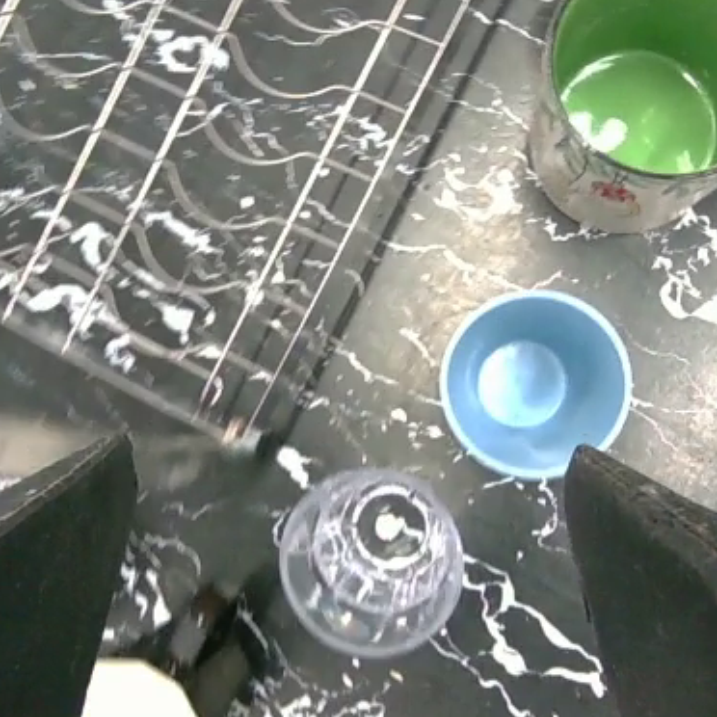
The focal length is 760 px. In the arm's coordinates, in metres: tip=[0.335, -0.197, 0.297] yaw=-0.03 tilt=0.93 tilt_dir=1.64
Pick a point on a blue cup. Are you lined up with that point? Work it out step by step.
Blue cup: at (536, 378)
Spot straight below the gripper: (420, 425)
Offset right in the image ≈ 0.064 m
Offset up in the image ≈ 0.027 m
Image right, in the arm's axes = (cos(yaw), sin(yaw)) = (cos(-0.03), sin(-0.03)) = (1.000, -0.030)
Image up, in the arm's axes = (-sin(yaw), cos(yaw)) = (0.030, 1.000)
Move = offset right × image right + offset up × image up = 0.064 × (1.000, -0.030) + 0.027 × (0.030, 1.000) = (0.065, 0.025) m
Goal = tip + move = (0.335, -0.197) + (0.065, 0.025) = (0.400, -0.172) m
Length of the move = √(0.065² + 0.025²) = 0.070 m
Lined up (within 0.02 m)? 0.070 ≥ 0.02, so no
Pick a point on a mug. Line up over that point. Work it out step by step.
Mug: at (673, 49)
Spot straight below the gripper: (420, 425)
Offset right in the image ≈ 0.132 m
Offset up in the image ≈ 0.196 m
Image right, in the arm's axes = (cos(yaw), sin(yaw)) = (cos(-0.03), sin(-0.03)) = (1.000, -0.030)
Image up, in the arm's axes = (-sin(yaw), cos(yaw)) = (0.030, 1.000)
Move = offset right × image right + offset up × image up = 0.132 × (1.000, -0.030) + 0.196 × (0.030, 1.000) = (0.138, 0.192) m
Goal = tip + move = (0.335, -0.197) + (0.138, 0.192) = (0.473, -0.005) m
Length of the move = √(0.138² + 0.192²) = 0.236 m
Already lined up (within 0.02 m)? 0.236 ≥ 0.02, so no
